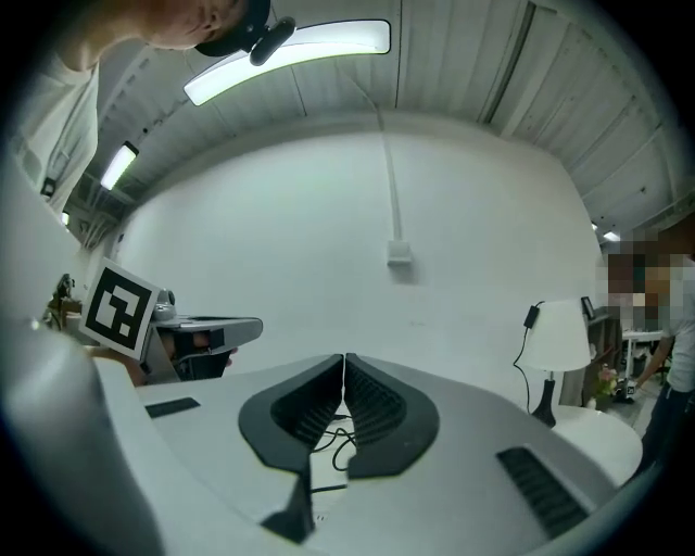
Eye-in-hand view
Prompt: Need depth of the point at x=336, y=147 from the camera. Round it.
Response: 82 centimeters

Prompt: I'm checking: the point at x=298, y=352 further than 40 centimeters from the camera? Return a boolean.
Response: True

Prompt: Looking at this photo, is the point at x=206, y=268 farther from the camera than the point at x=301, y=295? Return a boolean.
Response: True

